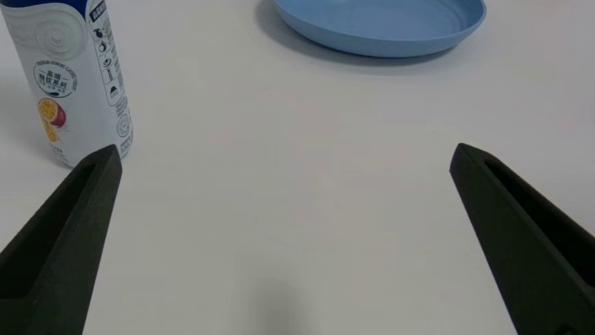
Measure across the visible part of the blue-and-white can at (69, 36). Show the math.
True size ~ 4.7 cm
Edge pixels: (16, 50), (110, 26)
Apparent size = sqrt((110 - 16)**2 + (50 - 26)**2) = 97 px
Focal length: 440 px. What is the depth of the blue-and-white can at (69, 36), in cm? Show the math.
Depth = focal length * true size / apparent size = 440 * 4.7 / 97 = 21.3 cm
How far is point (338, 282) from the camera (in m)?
0.209
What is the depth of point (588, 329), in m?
0.071
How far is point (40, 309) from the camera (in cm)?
7.1
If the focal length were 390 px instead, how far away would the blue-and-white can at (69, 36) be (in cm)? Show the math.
Depth = focal length * true size / apparent size = 390 * 4.7 / 97 = 18.9 cm
